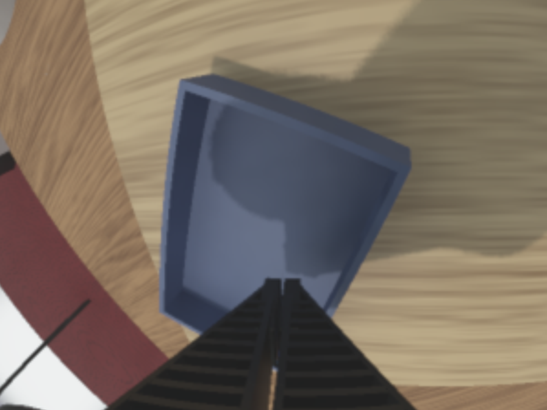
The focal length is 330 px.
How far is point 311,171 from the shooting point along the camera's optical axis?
128 mm

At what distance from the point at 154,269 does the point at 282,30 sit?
0.507 ft

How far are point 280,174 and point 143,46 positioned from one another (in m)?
0.09

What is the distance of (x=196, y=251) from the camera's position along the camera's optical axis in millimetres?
170

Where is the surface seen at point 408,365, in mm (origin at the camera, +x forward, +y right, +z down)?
(159, 73, 89)

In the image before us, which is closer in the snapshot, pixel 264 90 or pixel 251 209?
pixel 264 90

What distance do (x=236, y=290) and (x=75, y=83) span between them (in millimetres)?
147

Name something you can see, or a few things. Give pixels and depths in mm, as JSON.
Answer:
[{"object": "tray", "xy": [266, 198], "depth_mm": 141}]

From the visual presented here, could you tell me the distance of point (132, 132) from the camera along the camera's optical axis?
0.16 m

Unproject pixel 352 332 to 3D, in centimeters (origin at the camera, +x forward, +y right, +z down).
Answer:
(16.1, 4.0, 6.6)

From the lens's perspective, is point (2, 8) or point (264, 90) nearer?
point (264, 90)

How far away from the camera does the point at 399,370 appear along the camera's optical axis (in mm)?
163

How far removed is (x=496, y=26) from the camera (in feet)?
0.27

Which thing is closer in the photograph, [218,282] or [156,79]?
[156,79]

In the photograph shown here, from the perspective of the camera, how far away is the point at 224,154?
139 mm

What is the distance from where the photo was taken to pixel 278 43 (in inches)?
4.49

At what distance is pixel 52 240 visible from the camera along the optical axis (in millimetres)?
1959

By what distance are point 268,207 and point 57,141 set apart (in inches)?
5.91
